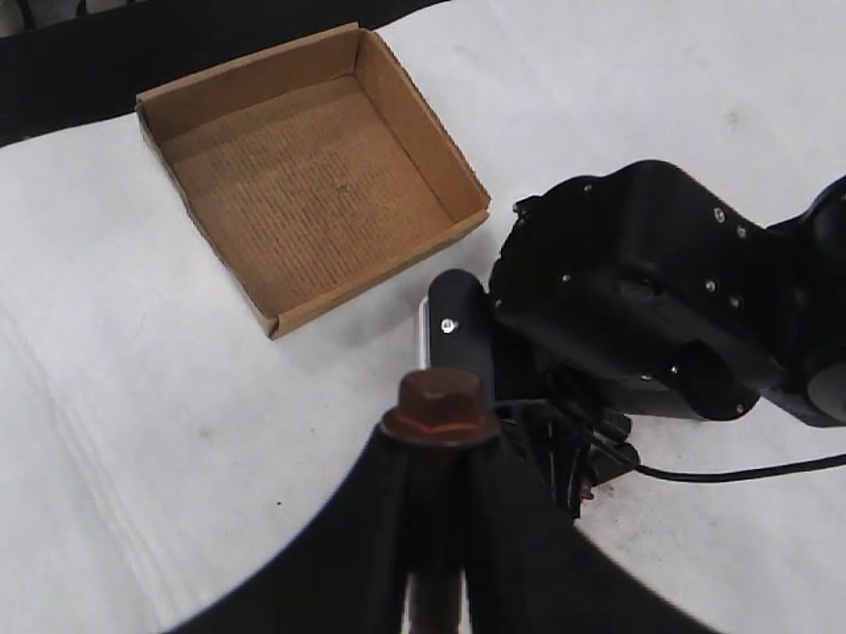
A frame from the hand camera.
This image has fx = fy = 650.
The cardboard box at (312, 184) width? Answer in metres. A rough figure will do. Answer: Approximately 0.16 m.
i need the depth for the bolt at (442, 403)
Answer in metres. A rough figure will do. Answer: Approximately 0.10 m.
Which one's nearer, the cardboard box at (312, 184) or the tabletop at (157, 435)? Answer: The tabletop.
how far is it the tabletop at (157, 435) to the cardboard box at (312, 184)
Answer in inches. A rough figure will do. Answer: Approximately 7 in.
